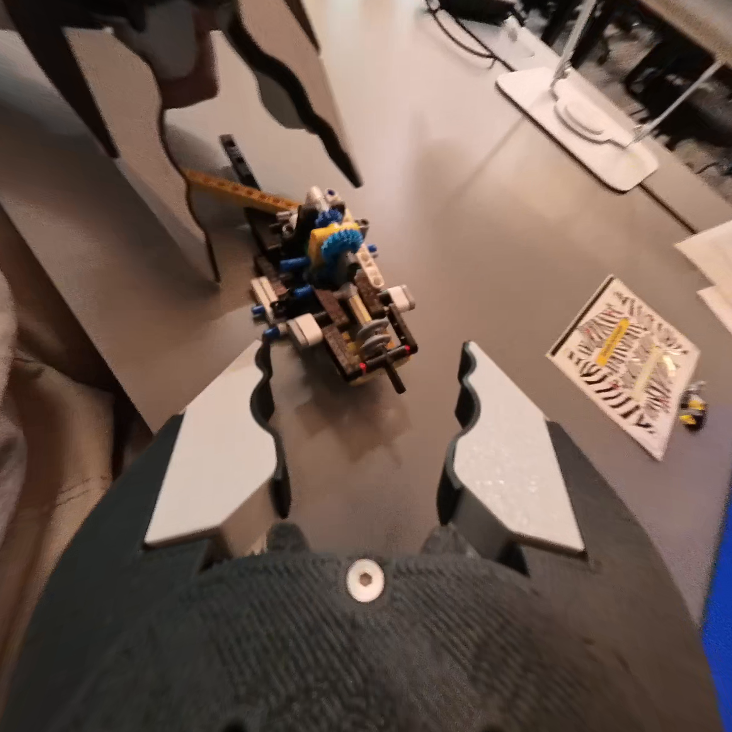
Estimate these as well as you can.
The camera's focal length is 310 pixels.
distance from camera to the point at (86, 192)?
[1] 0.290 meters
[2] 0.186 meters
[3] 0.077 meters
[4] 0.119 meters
2
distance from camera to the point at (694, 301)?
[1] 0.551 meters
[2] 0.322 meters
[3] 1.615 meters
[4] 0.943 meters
2
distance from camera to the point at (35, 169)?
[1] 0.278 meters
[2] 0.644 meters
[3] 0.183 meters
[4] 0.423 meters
3
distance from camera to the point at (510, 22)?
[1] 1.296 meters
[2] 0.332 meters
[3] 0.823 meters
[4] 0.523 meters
4
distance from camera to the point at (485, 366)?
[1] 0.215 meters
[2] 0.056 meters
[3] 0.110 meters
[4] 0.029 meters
3
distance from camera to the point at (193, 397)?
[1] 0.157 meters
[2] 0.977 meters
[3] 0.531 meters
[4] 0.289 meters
1
